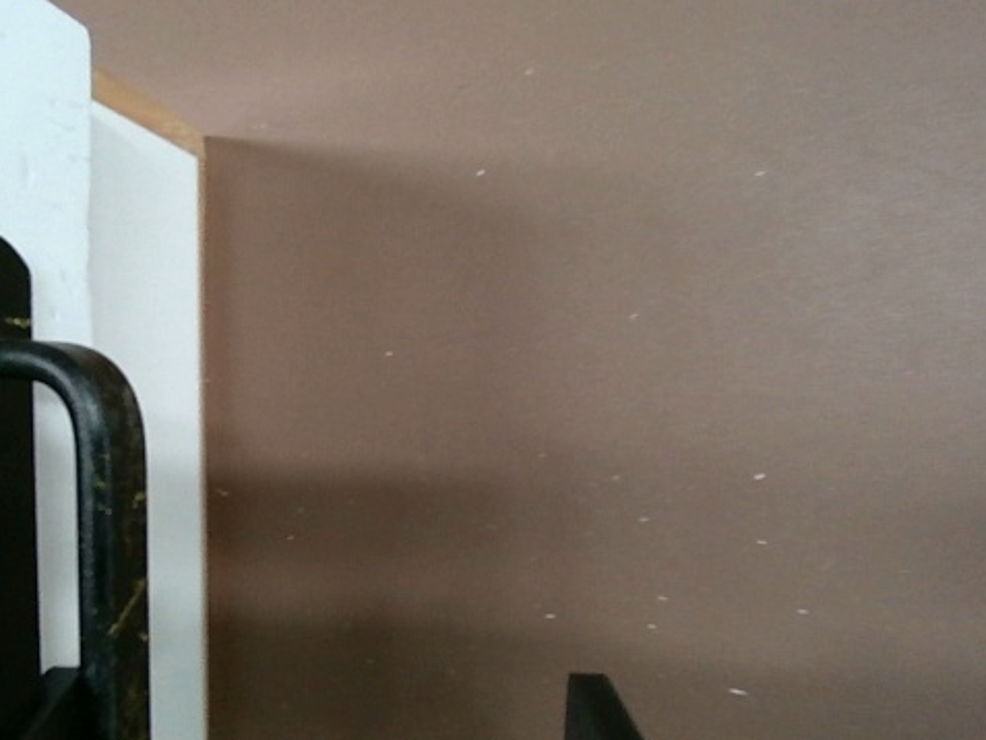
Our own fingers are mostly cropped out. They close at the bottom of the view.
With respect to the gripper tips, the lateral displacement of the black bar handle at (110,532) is 1.4 inches to the left.
